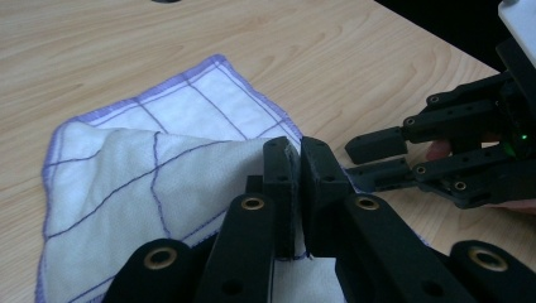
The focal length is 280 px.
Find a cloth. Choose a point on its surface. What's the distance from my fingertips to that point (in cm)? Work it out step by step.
Where the fingertips would meet: pixel (291, 169), depth ~ 11.4 cm
Cloth: pixel (151, 160), depth ~ 18.2 cm
Forward = object depth - fingertip depth = 18.2 - 11.4 = 6.8 cm
Right of the fingertips ~ -8.7 cm
Down from the fingertips ~ -0.1 cm
Straight-line distance = sqrt(forward**2 + right**2 + down**2) = sqrt(6.8**2 + (-8.7)**2 + (-0.1)**2) = 11.0 cm
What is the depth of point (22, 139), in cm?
19.1
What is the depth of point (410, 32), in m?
0.359
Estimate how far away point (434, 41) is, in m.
0.355
